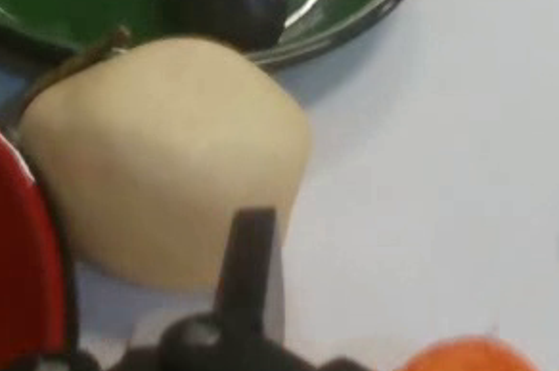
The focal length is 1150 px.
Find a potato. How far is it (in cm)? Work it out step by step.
Pixel: (173, 136)
Opposite edges: (64, 221), (293, 102)
Size in the image = sqrt((293 - 64)^2 + (221 - 102)^2) = 258 px
Actual size ≈ 7.7 cm
Distance = focal length * actual size / size in the image = 1150 * 7.7 / 258 = 34.3 cm
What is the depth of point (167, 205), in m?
0.330
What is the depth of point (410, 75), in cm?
45.5
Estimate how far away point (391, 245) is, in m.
0.394
